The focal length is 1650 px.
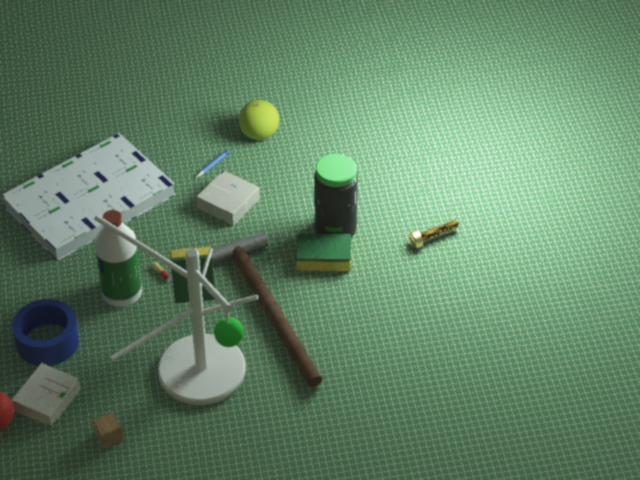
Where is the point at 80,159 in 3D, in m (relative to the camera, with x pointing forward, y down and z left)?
(2.923, -0.143, 0.425)

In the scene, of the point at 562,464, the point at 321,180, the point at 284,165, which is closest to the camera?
the point at 562,464

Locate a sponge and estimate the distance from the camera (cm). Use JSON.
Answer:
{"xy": [323, 252], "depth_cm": 276.3}

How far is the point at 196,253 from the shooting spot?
7.956 feet

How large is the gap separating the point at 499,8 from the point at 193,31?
0.605 metres

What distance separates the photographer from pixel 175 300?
8.597 feet

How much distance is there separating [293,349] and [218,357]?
120 mm

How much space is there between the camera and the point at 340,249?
2768mm

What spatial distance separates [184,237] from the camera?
2830 mm

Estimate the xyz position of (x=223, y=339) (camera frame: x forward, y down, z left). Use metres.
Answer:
(2.347, 0.142, 0.137)

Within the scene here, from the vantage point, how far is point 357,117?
3040mm

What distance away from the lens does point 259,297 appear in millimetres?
2708

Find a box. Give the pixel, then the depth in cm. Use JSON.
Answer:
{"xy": [46, 394], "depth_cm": 256.0}

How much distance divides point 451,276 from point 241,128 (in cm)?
49.3

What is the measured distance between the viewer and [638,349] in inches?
104.60

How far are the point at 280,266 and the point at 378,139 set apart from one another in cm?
35.8

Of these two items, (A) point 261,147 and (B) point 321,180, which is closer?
(B) point 321,180

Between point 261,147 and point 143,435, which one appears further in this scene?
point 261,147

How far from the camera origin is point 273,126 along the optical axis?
2.965 m
